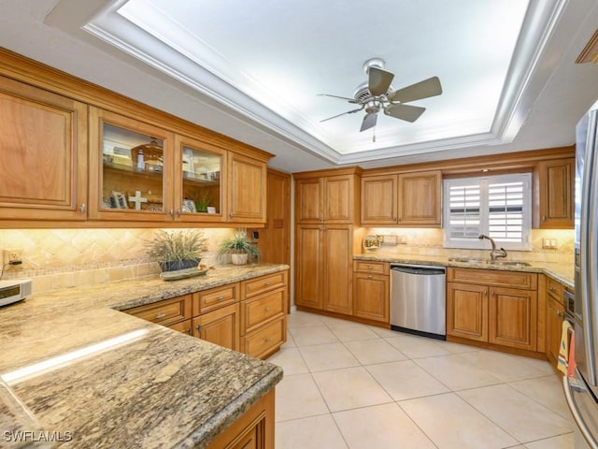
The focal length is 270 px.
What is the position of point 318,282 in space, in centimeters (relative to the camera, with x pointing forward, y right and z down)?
(414, 30, 91)

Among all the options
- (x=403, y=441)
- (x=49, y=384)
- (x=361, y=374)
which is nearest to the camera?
(x=49, y=384)

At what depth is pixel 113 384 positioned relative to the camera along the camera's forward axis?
73 centimetres

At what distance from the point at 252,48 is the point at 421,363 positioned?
3130 mm

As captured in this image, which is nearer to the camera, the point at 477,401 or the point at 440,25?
the point at 440,25

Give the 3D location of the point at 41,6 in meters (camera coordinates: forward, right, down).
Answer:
(1.12, -1.08, -0.91)

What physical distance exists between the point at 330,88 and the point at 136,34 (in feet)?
4.69

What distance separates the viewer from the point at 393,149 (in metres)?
3.30

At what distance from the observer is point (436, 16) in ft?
5.00

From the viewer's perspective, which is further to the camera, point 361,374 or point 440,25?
point 361,374

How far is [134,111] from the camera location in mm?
1896

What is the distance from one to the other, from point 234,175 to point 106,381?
2.22 m

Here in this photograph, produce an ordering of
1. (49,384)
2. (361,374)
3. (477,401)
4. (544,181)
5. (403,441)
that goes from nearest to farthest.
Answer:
(49,384)
(403,441)
(477,401)
(361,374)
(544,181)

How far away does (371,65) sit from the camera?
6.34 ft

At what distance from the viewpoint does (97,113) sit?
5.66 feet

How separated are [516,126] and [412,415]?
2.52m

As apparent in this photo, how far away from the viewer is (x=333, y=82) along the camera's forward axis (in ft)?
7.17

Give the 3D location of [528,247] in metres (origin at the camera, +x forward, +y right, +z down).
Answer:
(3.26, 2.81, 0.28)

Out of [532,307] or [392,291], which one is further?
[392,291]

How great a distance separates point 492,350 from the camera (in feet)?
9.71

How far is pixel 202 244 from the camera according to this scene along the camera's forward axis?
2738 mm

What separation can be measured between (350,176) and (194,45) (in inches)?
103

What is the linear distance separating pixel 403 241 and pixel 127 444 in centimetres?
401
